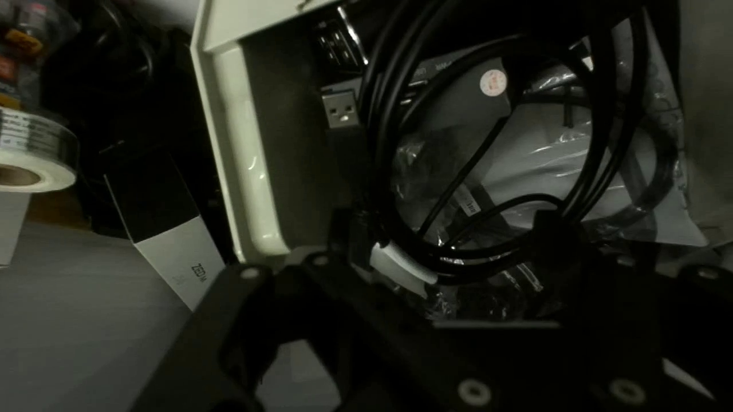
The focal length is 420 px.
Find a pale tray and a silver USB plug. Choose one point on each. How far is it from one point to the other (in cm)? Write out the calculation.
Pale tray: at (246, 155), depth ≈ 17.6 cm
Silver USB plug: at (342, 109), depth ≈ 17.5 cm
Difference in the image plane ≈ 4.4 cm
Depth difference = 17.6 - 17.5 = 0.1 cm
Total distance = sqrt(difference in the image plane^2 + depth difference^2) = sqrt(4.4^2 + 0.1^2) = 4.4 cm
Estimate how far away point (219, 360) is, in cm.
8.1
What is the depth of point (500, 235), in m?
0.289
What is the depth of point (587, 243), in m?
0.133
